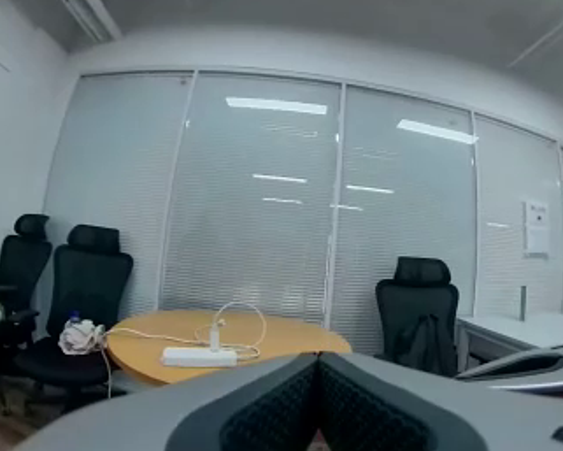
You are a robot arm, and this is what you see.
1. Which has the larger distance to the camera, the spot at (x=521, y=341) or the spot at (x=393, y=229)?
the spot at (x=393, y=229)
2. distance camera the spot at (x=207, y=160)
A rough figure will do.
1.7 m
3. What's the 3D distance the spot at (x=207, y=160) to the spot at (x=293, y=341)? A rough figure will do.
1.2 m
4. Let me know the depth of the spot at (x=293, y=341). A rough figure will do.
1.1 m
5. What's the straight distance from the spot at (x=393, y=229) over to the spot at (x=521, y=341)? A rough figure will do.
1.0 m
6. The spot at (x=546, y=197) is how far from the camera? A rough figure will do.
1.6 m
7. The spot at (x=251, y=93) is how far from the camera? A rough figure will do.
1.7 m
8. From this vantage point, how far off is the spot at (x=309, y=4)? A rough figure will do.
1.8 m
